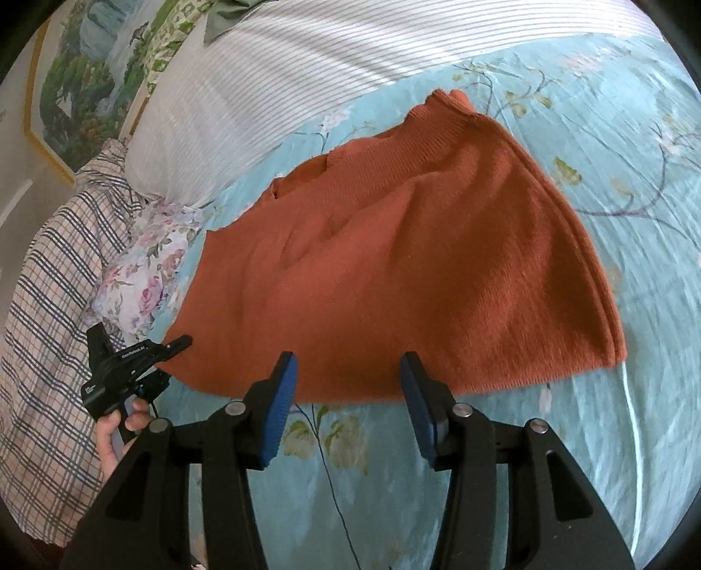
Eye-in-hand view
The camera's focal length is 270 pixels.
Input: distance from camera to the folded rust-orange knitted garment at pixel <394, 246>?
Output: That's 6.9 in.
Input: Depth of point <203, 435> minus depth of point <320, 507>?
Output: Roughly -2.3 in.
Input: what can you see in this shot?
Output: there's a rust-orange knitted garment, some pillows, a plaid cloth, a framed picture, black gripper fingers and a hand holding a black device.
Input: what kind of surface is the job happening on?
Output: a bed with a light blue floral cover
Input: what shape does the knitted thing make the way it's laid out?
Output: it's roughly a four-sided shape with uneven, slanted edges.
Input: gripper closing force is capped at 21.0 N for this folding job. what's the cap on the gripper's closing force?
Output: the closing force is capped at 21.0 N.
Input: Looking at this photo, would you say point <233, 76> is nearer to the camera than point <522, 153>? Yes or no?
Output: no
